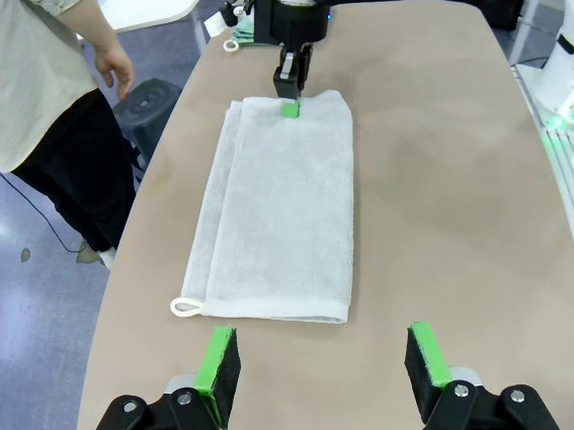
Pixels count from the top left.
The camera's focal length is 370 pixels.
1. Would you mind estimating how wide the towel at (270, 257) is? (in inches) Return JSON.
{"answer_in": 7.4}
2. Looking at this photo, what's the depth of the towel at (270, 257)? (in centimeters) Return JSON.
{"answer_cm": 40.9}
